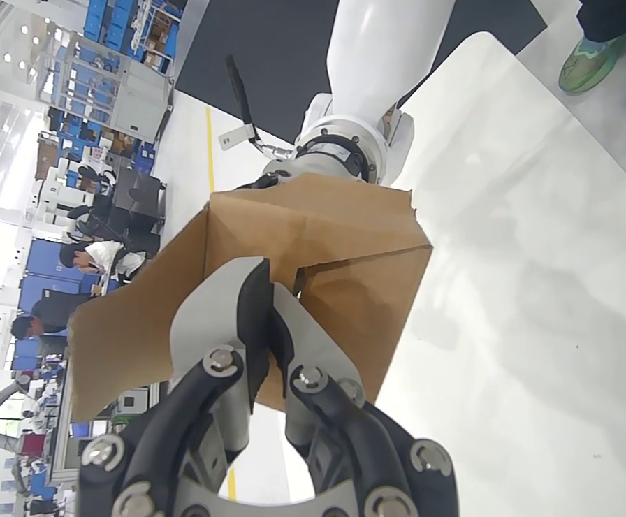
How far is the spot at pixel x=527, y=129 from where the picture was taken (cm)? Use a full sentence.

The spot at pixel x=527, y=129 has a depth from the camera of 40.3 cm.

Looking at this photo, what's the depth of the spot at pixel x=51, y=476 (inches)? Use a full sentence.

Seen from the camera, the spot at pixel x=51, y=476 lies at a depth of 77.5 in.

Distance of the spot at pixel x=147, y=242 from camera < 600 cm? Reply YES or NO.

YES

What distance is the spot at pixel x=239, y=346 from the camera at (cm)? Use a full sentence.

In camera coordinates, the spot at pixel x=239, y=346 has a depth of 9.3 cm.

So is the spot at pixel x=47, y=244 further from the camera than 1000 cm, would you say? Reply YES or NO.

NO

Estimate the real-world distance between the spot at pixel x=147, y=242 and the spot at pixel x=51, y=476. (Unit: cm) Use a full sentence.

A string stretched from the spot at pixel x=147, y=242 to the spot at pixel x=51, y=476 would measure 256.6 cm.

